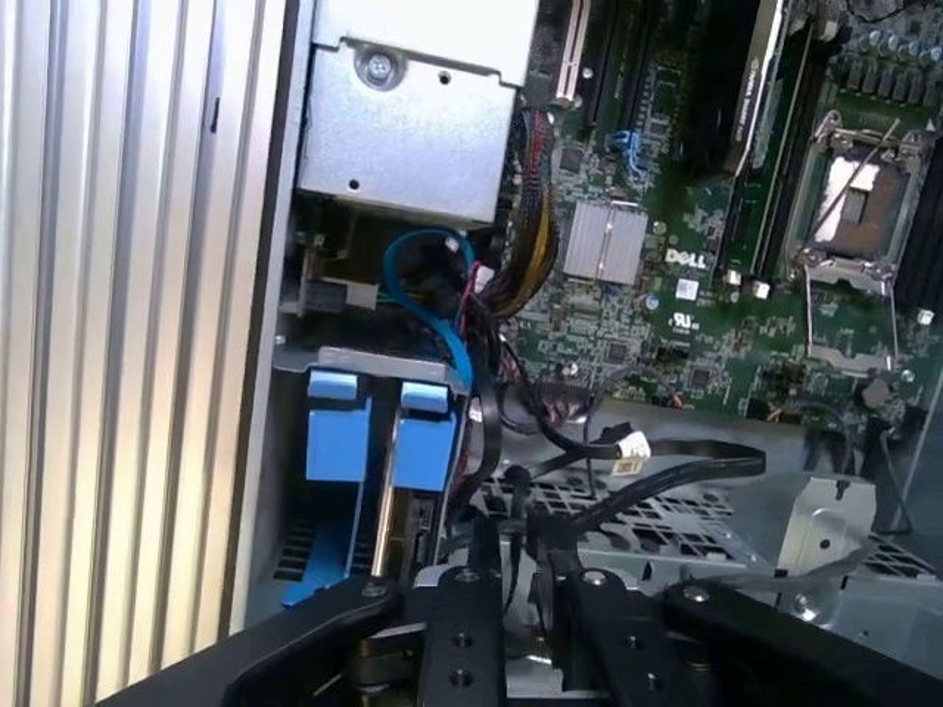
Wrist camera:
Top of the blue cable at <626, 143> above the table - 0.047 meters
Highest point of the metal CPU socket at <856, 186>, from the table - 0.059 meters
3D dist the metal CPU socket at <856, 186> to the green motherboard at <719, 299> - 0.106 meters
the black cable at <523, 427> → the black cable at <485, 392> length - 0.108 meters
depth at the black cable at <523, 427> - 0.354 meters
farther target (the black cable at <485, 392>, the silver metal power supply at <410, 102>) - the black cable
